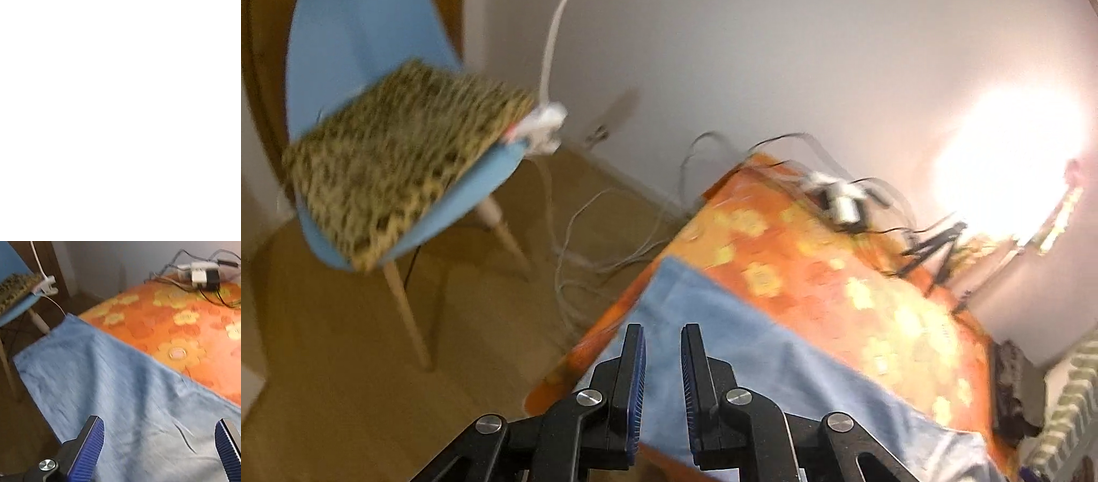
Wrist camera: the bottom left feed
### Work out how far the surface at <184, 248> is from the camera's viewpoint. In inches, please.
About 25.4 in from the camera.

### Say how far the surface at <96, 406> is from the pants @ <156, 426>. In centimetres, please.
Just about 10.5 cm.

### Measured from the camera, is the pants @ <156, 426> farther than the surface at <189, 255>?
no

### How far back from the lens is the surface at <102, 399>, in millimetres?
Maybe 361 mm.

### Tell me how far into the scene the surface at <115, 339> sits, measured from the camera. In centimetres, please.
Estimated at 51.1 cm.

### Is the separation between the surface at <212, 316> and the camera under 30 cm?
no

